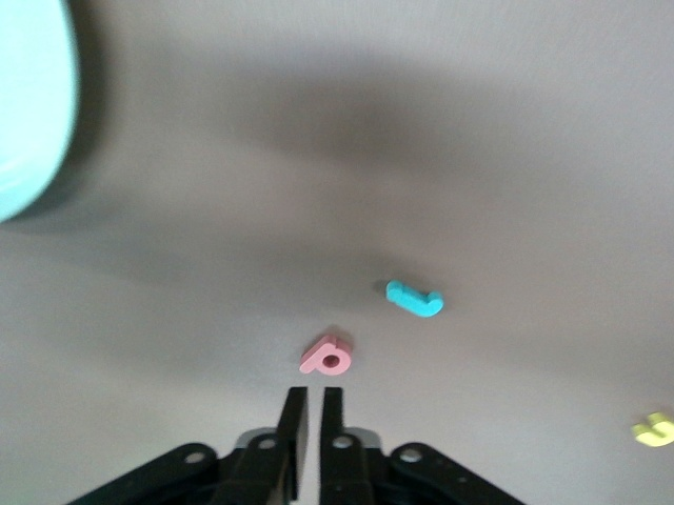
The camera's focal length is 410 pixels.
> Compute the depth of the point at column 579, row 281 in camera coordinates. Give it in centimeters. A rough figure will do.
approximately 23 centimeters
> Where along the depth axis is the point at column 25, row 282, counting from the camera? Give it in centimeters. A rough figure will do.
approximately 24 centimeters
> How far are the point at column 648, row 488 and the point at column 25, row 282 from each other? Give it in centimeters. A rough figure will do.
approximately 48 centimeters
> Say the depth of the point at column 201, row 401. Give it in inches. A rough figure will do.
approximately 12 inches
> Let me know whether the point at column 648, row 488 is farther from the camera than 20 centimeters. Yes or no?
yes
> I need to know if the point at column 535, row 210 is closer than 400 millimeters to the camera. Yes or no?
yes
